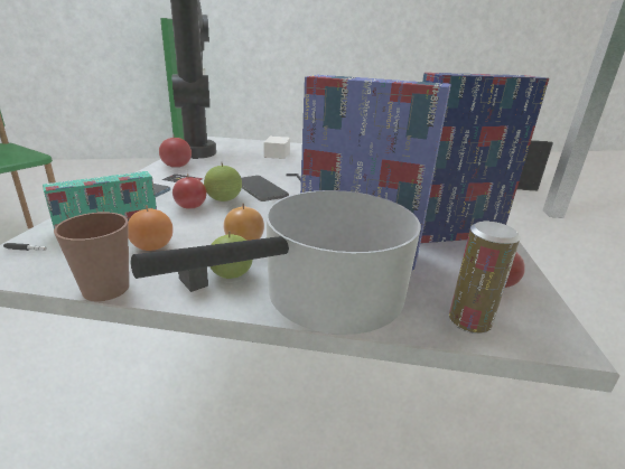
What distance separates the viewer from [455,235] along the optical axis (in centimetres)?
72.0

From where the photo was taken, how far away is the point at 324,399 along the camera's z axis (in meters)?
1.177

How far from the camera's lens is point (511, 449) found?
1062 mm

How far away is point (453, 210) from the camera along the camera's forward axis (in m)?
0.694

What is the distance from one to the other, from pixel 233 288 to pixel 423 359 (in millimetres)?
270

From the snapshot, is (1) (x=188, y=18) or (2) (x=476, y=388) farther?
(2) (x=476, y=388)

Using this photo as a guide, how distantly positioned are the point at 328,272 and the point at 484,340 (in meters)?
0.215

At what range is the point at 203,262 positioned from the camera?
0.375 metres

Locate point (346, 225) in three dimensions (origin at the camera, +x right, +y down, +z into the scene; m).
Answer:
(0.054, -0.014, 0.622)

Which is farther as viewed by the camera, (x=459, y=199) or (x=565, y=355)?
(x=459, y=199)

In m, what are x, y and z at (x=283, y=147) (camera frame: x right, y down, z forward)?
(-0.085, -0.260, 1.160)

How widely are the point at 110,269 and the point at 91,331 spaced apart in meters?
1.085

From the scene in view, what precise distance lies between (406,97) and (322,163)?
154mm

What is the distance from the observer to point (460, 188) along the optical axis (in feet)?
2.223

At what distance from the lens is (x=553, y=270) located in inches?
76.94

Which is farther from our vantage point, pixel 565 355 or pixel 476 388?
pixel 476 388

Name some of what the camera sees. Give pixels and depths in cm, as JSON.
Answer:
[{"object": "can", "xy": [483, 275], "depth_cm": 45.2}, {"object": "cup", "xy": [96, 255], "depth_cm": 47.4}, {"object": "box", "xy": [373, 138], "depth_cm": 56.0}]

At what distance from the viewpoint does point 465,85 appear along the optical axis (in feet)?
1.958
